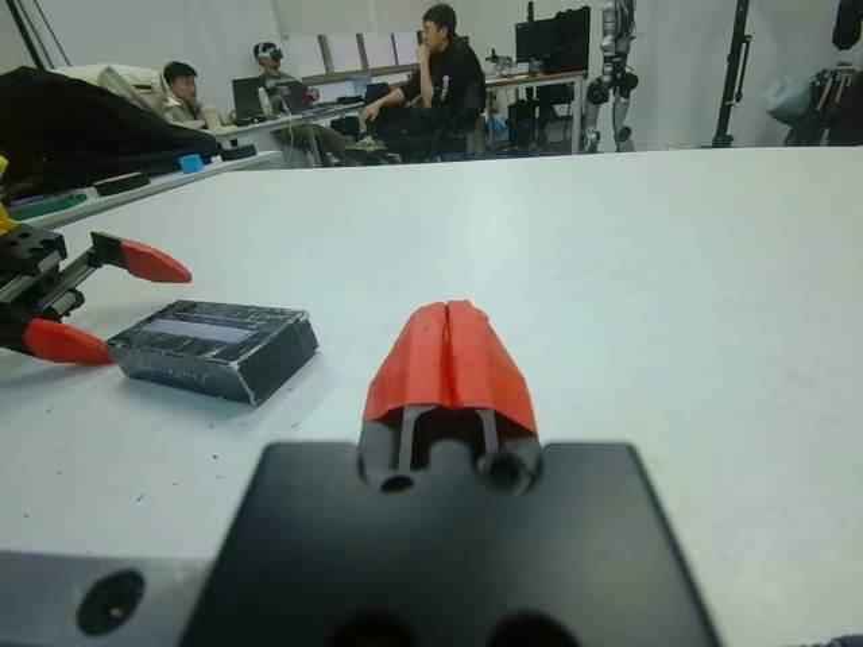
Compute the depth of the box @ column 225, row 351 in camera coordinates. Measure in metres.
It's 0.206 metres away.
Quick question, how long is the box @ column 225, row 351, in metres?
Probably 0.121 metres.
